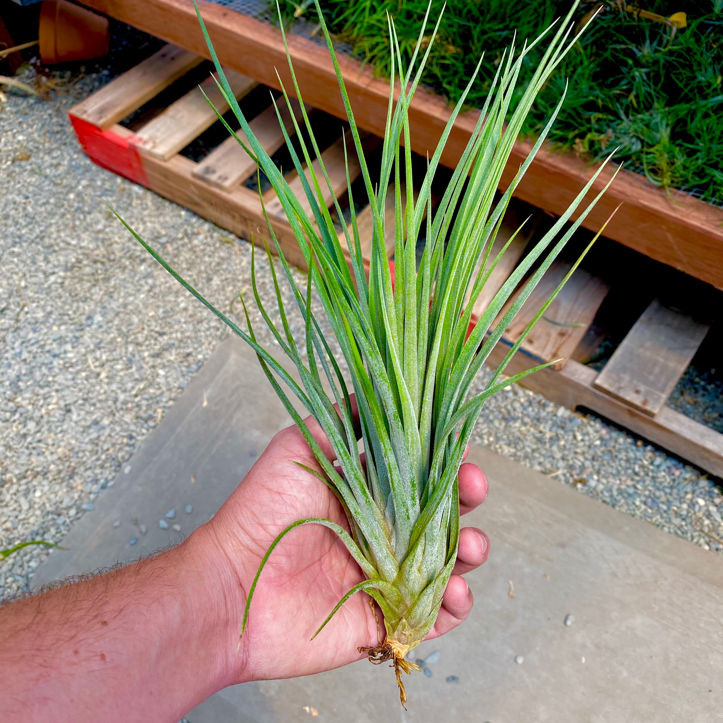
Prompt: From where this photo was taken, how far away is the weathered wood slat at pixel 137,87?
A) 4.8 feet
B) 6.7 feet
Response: B

